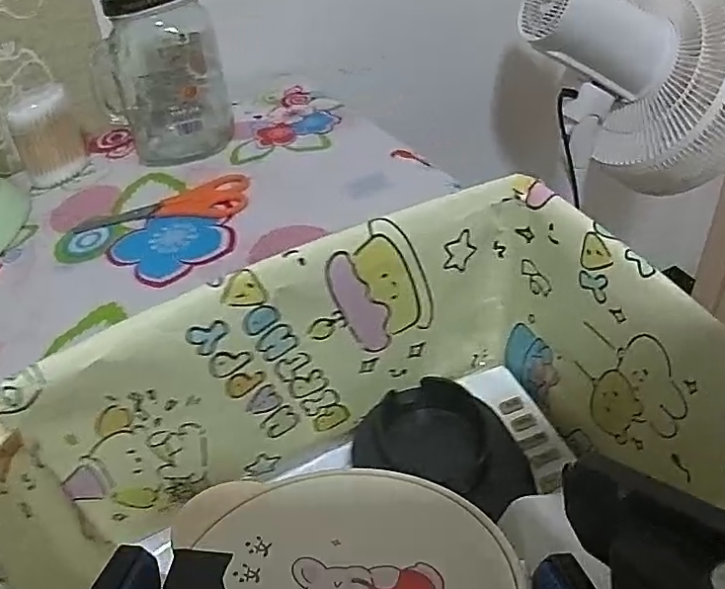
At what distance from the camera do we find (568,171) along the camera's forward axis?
0.65 meters

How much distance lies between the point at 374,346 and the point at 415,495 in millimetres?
80

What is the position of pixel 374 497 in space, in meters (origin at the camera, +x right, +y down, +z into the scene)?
(0.003, 0.043, 0.124)

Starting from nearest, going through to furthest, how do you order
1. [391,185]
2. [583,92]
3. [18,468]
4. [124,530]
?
[18,468] < [124,530] < [391,185] < [583,92]

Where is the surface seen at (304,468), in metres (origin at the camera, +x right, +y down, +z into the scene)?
(-0.021, 0.062, 0.212)

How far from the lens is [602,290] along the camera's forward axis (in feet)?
0.57

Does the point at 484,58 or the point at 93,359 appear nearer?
the point at 93,359

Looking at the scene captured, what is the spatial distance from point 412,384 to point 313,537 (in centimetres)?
10.6

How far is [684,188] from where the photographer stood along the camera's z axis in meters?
0.60

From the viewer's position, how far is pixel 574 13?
52.1 centimetres

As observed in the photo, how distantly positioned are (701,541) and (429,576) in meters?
0.06

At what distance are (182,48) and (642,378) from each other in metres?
0.37

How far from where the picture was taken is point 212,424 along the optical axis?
0.18 metres

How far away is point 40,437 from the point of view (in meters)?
0.15

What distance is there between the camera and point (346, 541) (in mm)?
115

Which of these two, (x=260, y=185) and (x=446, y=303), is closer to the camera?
(x=446, y=303)

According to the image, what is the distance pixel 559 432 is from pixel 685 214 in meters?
1.14

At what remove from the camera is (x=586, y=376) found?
19.1 centimetres

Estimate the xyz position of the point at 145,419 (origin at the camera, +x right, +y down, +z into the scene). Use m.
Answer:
(-0.064, 0.035, 0.168)

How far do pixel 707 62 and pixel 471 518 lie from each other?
1.928 feet

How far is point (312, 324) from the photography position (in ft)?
0.60

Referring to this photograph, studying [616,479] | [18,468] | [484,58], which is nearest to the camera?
[616,479]

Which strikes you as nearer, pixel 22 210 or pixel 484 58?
pixel 22 210
